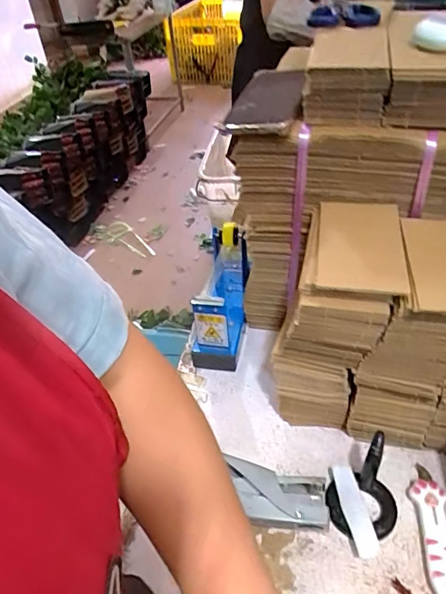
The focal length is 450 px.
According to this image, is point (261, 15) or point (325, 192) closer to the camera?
point (325, 192)

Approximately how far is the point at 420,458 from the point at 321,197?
31.0cm

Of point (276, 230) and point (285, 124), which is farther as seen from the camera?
point (276, 230)

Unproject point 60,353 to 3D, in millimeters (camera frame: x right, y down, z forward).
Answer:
(-77, 27, 213)

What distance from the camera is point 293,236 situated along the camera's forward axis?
0.540 m

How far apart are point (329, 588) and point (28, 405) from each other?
1.204ft

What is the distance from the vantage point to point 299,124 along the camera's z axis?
464 millimetres

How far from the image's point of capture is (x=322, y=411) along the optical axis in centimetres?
51.3

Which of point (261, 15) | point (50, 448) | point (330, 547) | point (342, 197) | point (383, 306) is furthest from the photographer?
point (261, 15)

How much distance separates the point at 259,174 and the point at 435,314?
0.241 m

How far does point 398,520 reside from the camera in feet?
1.493

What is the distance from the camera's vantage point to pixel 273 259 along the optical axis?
0.574 m

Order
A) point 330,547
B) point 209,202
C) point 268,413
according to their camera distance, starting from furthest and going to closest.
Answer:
1. point 209,202
2. point 268,413
3. point 330,547

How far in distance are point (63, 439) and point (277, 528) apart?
0.331 metres

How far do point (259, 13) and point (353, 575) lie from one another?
117.2 cm

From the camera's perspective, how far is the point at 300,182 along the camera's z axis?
1.620 ft

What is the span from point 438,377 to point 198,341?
0.289 meters

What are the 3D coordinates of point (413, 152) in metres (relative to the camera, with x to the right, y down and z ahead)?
(0.185, -0.141, 0.440)

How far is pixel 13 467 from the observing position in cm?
16.2

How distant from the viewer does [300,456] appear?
512 mm

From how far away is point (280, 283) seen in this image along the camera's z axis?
0.595m

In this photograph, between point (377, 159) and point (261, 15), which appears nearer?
point (377, 159)

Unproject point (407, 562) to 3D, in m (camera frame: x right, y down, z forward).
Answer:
(0.173, 0.249, 0.423)
